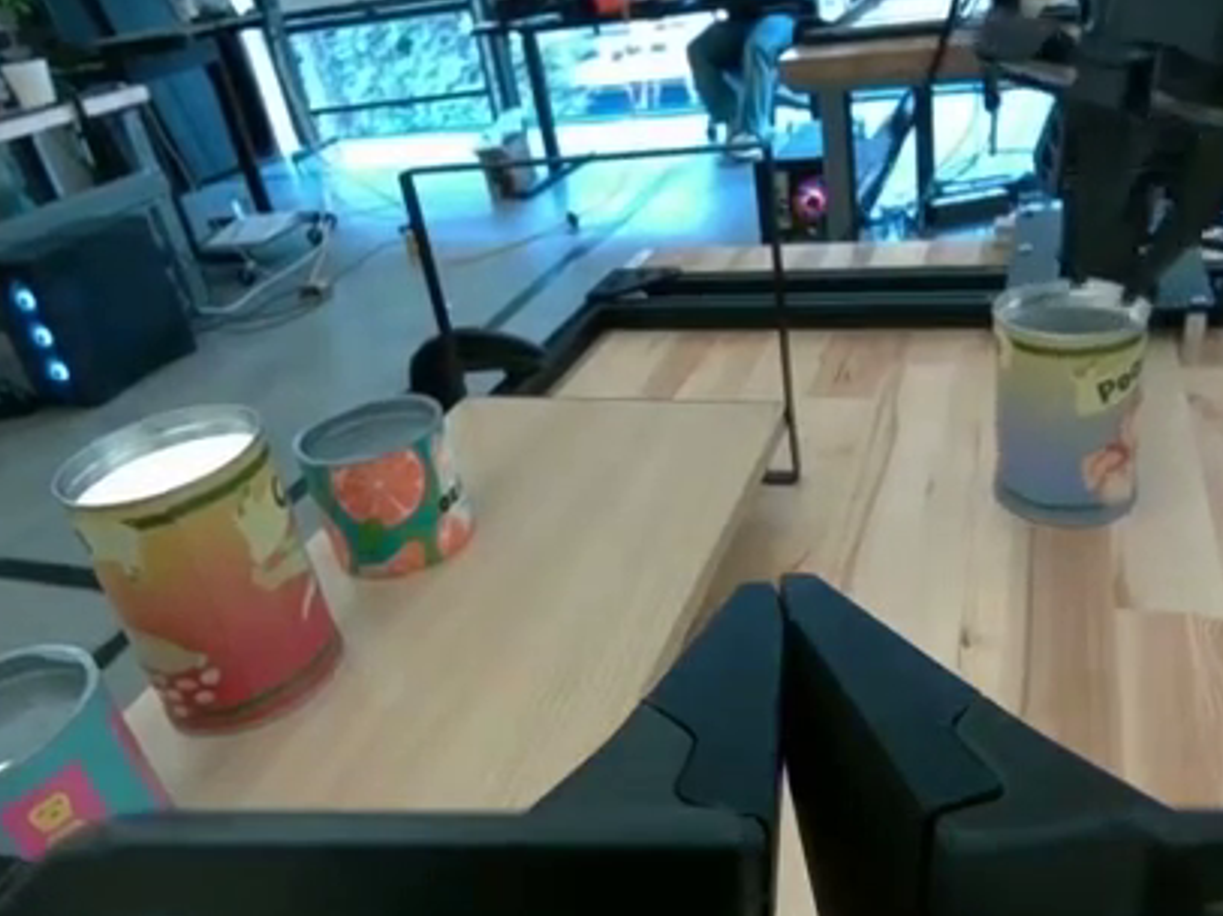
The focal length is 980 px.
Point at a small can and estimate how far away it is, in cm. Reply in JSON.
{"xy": [375, 453], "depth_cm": 40.8}
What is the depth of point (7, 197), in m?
3.344
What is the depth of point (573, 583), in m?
0.408
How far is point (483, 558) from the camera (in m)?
0.436
